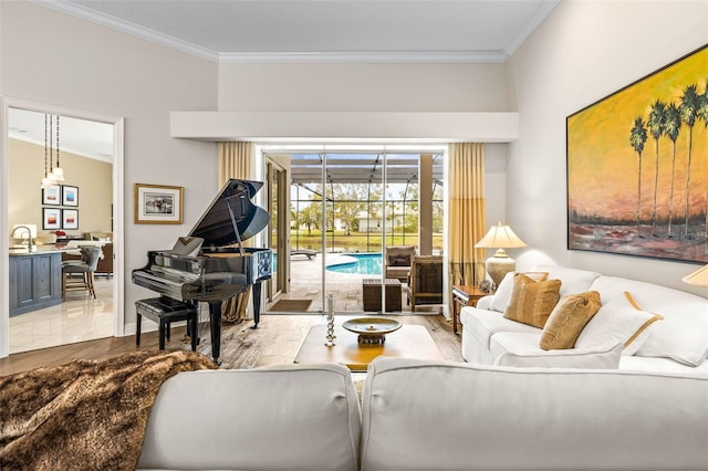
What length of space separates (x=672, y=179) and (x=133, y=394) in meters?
2.86

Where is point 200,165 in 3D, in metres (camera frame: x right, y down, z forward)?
(-1.94, -0.89, 5.00)

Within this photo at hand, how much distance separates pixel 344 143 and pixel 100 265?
6923 millimetres

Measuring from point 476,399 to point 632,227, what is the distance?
8.23 ft

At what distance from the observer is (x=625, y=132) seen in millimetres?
2734

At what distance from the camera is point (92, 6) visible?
400 centimetres

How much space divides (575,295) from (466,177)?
2.92 m

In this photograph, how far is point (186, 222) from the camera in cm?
489

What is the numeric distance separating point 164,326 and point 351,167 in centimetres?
320

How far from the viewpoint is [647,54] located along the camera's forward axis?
256cm

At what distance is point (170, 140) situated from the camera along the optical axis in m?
4.75

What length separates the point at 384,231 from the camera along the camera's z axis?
18.4 feet

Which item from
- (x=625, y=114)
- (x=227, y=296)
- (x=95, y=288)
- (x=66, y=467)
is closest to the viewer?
(x=66, y=467)

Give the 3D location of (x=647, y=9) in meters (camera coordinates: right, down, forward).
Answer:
(1.91, -1.47, 2.56)

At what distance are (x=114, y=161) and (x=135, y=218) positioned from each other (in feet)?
2.17

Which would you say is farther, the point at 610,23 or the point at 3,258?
the point at 3,258

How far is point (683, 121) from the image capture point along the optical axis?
226cm

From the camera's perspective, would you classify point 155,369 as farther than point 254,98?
No

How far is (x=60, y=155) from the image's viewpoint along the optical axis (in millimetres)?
8797

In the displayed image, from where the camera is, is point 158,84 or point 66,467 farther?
point 158,84

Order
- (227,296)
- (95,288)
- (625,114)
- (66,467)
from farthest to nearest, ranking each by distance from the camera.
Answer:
(95,288) > (227,296) > (625,114) > (66,467)

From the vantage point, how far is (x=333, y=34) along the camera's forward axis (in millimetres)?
4578

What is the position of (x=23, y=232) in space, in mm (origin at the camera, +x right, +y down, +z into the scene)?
(-5920, -50, 7066)
